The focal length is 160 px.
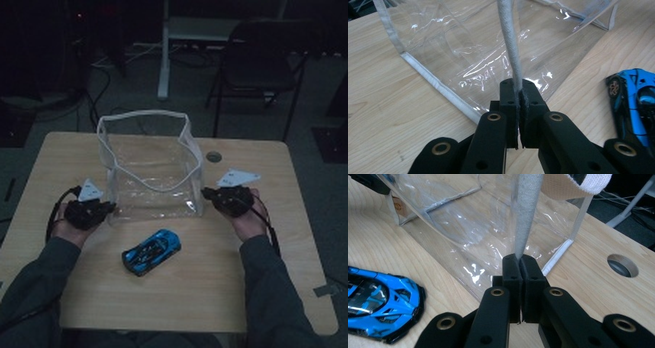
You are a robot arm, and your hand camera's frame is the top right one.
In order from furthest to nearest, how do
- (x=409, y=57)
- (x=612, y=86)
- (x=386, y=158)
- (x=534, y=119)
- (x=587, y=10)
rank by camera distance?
(x=587, y=10)
(x=409, y=57)
(x=612, y=86)
(x=386, y=158)
(x=534, y=119)

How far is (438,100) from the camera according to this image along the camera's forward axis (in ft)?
0.608

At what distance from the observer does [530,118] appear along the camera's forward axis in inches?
3.14

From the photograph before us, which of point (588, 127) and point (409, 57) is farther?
point (409, 57)

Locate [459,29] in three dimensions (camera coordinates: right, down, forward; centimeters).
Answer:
(-6.8, -9.4, 25.4)

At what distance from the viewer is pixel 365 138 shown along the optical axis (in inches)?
6.41

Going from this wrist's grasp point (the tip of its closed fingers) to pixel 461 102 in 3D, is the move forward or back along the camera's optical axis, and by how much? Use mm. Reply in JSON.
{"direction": "forward", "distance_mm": 68}

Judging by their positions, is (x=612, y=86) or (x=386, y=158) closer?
(x=386, y=158)

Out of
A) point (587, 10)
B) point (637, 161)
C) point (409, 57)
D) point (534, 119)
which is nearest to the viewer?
point (637, 161)

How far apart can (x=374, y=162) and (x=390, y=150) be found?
0.016 meters

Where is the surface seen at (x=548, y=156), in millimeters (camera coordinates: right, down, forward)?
(21, 32, 71)

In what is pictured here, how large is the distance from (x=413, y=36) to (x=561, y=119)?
0.262 m

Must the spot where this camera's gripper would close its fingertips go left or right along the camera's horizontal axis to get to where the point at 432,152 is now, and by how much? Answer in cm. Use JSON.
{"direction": "left", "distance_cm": 3.5}

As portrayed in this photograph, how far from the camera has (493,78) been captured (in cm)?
19.9

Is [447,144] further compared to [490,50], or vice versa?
[490,50]

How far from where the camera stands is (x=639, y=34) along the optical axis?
0.787 ft

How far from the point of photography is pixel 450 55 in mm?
224

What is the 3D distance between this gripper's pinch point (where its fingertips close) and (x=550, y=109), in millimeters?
78

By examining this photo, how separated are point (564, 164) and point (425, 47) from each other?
0.799 ft

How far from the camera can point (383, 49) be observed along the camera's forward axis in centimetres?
23.8

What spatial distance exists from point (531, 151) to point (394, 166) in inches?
5.17

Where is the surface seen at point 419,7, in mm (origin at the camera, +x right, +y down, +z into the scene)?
(-152, -149, 292)

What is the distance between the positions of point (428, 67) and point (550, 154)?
0.198 m

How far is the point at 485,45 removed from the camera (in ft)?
0.761

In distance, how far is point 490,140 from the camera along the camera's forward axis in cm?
6.1

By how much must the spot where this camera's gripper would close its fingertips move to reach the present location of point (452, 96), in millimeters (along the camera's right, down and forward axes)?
(-68, 4, 73)

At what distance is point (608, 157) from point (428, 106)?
0.176 m
